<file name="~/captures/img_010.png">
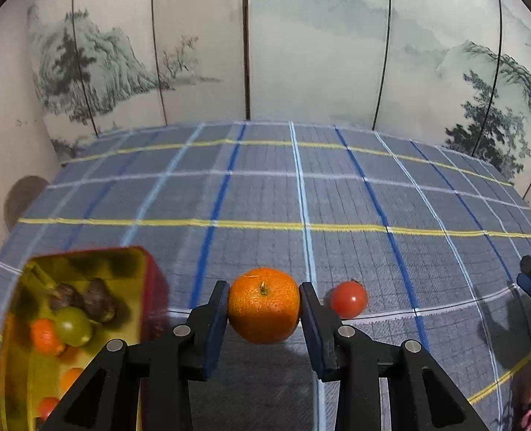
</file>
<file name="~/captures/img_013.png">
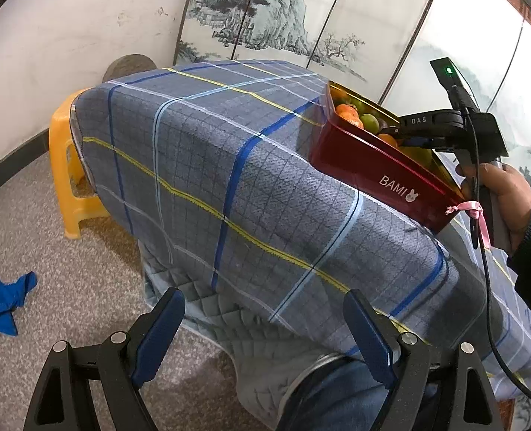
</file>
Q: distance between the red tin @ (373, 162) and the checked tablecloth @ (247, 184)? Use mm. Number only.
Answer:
113
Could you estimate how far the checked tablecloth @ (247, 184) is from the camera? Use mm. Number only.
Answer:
201
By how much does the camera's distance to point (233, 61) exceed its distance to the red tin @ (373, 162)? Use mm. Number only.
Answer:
282
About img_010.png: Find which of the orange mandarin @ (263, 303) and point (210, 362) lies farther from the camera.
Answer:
orange mandarin @ (263, 303)
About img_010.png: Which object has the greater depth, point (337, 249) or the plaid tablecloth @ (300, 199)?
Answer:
plaid tablecloth @ (300, 199)
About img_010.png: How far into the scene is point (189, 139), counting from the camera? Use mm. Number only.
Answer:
439
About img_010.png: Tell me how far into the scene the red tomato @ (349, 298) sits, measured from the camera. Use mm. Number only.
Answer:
163
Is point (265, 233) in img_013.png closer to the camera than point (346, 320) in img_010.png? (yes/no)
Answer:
No
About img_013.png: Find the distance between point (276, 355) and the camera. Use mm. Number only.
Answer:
350
